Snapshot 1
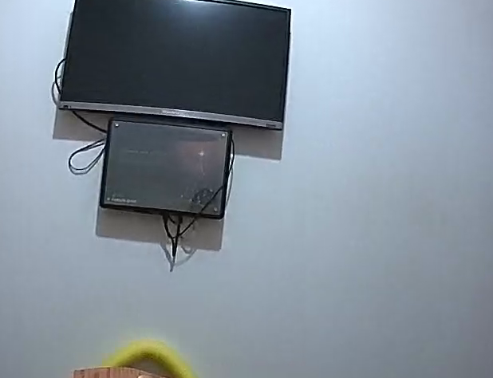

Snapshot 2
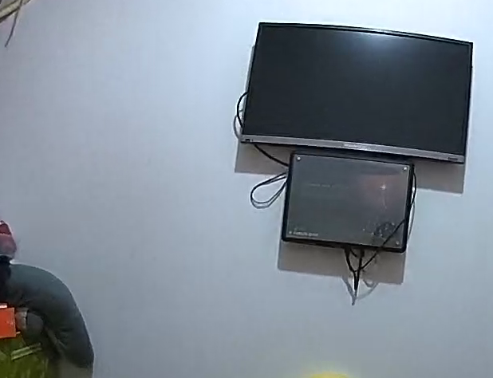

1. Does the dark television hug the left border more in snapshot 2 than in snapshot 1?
no
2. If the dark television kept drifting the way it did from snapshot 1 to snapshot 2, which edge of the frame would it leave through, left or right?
right
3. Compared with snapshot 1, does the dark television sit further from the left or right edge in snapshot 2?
left
